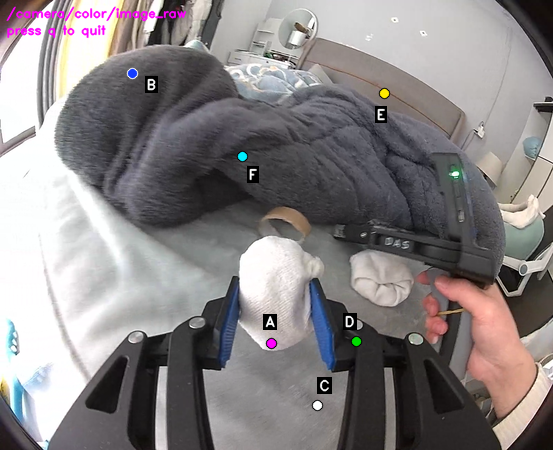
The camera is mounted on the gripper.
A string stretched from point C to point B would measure 12.5 inches.
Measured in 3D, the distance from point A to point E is 74.8 inches.
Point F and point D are 6.1 inches apart.
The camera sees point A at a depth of 4.3 inches.
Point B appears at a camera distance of 4.9 inches.
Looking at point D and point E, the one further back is point E.
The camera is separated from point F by 6.7 inches.
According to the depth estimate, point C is 4.3 inches from the camera.
